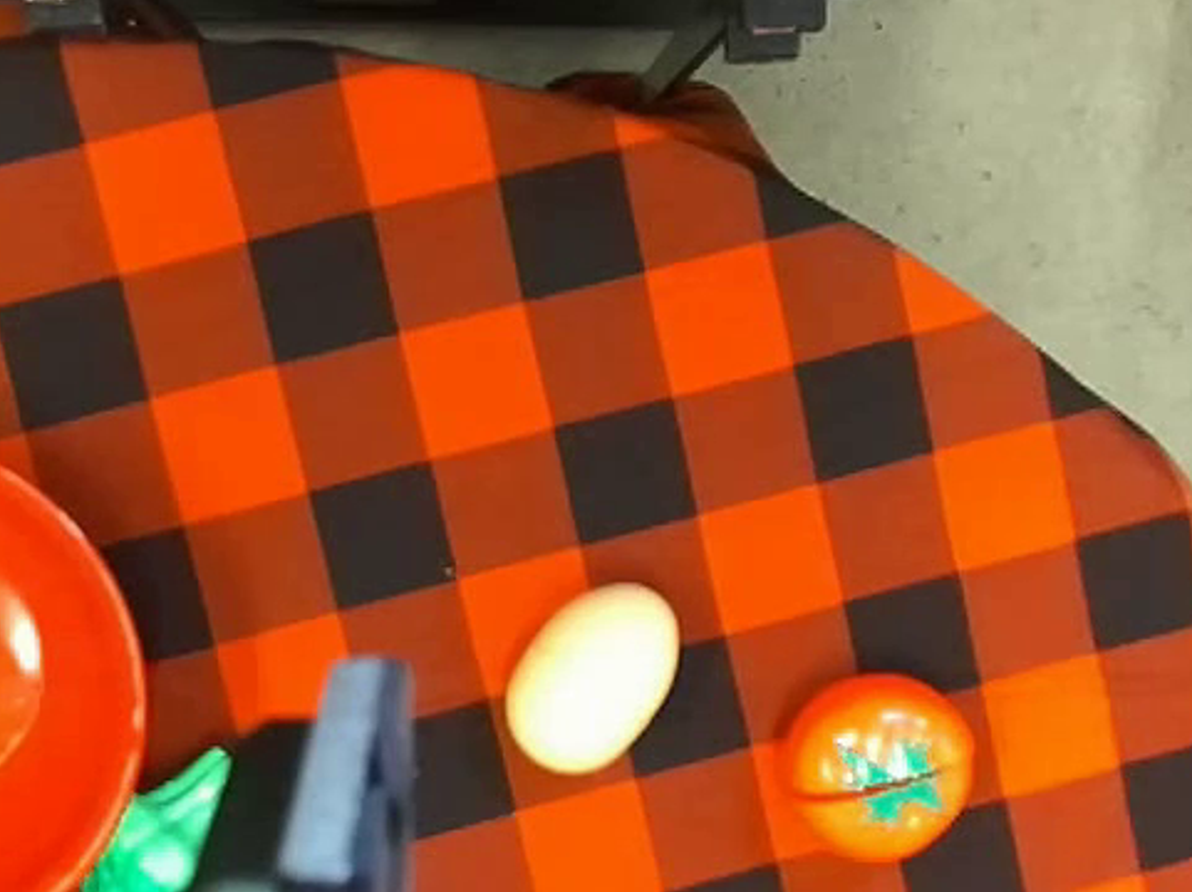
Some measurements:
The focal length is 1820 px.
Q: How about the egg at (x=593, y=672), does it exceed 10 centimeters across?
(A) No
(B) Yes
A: A
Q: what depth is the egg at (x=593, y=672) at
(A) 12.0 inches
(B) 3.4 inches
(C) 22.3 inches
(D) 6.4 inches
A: C
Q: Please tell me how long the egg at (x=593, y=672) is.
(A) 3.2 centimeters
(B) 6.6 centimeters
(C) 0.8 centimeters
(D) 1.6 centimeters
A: B
